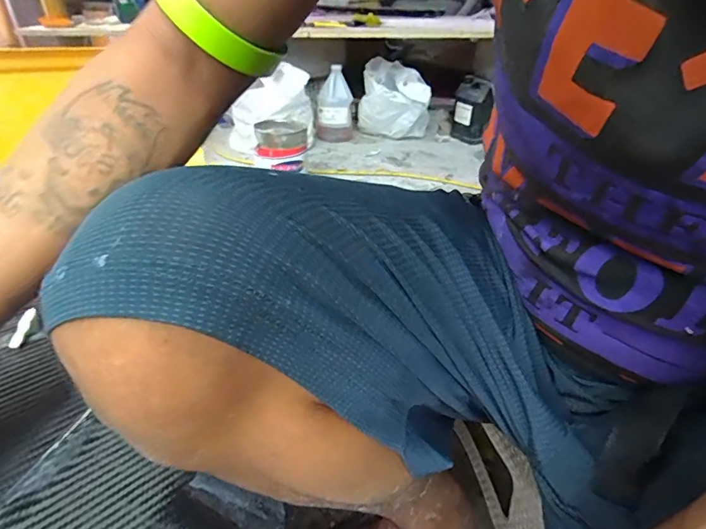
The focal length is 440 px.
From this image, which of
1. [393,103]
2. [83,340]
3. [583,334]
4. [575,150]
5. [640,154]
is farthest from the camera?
[393,103]

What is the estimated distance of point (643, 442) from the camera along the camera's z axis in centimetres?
24.7

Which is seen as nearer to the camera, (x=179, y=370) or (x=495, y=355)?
(x=179, y=370)

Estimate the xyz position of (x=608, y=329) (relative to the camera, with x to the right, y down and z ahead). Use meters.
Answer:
(0.169, 0.043, 0.289)

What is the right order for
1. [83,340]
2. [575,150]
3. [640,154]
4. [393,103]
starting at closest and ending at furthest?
[83,340] → [640,154] → [575,150] → [393,103]

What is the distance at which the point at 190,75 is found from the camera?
0.275 metres

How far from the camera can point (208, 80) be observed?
0.926 ft

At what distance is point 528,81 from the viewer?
21.0 cm

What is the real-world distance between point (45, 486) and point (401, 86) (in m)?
1.686

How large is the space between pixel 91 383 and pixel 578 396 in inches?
12.71

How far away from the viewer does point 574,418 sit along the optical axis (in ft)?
1.067

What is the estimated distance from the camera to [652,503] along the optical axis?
24.4cm

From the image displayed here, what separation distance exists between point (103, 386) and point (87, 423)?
0.177 metres

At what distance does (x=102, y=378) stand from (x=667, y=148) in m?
0.225

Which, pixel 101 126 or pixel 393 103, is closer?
pixel 101 126

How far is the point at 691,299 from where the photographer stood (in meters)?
0.246

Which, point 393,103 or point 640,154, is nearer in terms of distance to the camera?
point 640,154

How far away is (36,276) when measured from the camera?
243 mm

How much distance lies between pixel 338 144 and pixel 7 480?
1.616 metres

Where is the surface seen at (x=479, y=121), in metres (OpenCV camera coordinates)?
(0.529, -0.598, 1.825)

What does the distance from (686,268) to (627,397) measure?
0.129 metres

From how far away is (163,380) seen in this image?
0.477 ft

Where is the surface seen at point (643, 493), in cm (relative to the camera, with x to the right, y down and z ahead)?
(16.6, 13.1, 24.9)
